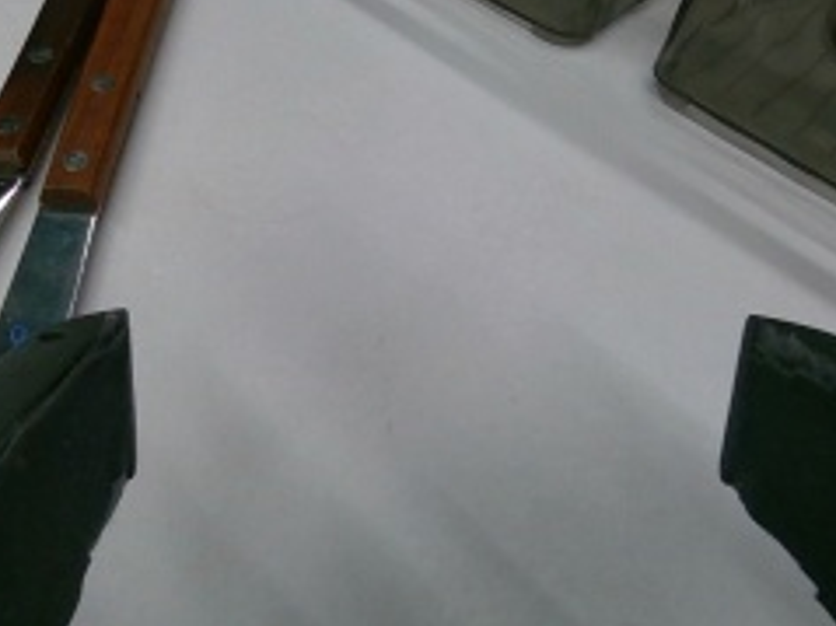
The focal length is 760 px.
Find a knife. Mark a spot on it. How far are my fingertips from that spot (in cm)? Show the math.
Where the fingertips would meet: at (413, 338), depth: about 11.2 cm
Knife: at (40, 295), depth: about 15.3 cm
Ahead = object depth - fingertip depth = 15.3 - 11.2 = 4.1 cm
Right of the fingertips: about -7.2 cm
Down from the fingertips: about -0.6 cm
Straight-line distance = sqrt(ahead^2 + right^2 + down^2) = sqrt(4.1^2 + (-7.2)^2 + (-0.6)^2) = 8.3 cm
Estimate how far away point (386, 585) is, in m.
0.126
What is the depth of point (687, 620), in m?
0.124
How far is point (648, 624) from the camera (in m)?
0.123
